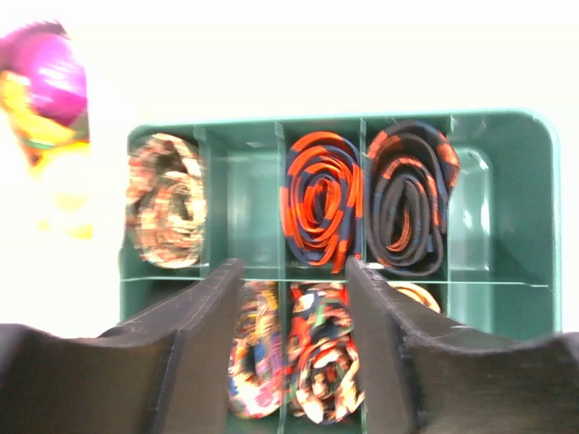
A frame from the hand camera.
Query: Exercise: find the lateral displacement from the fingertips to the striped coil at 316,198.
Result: right by 1.7 cm
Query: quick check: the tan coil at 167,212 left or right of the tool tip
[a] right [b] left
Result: b
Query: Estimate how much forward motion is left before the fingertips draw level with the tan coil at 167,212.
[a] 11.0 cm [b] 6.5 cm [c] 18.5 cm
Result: a
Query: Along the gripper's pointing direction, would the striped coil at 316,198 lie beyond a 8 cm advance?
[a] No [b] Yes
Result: b
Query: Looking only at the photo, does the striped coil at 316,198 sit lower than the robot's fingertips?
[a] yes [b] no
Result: b
